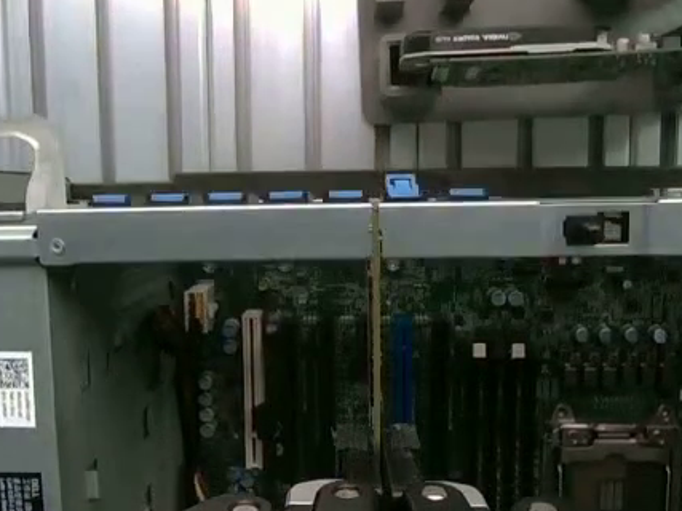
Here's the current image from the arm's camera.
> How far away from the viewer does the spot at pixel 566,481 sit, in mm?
~345 mm
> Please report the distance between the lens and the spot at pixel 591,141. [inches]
~13.8 in
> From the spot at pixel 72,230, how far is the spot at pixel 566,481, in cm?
~28.8 cm
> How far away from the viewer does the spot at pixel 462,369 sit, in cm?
~34.2 cm
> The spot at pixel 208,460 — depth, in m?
~0.351 m
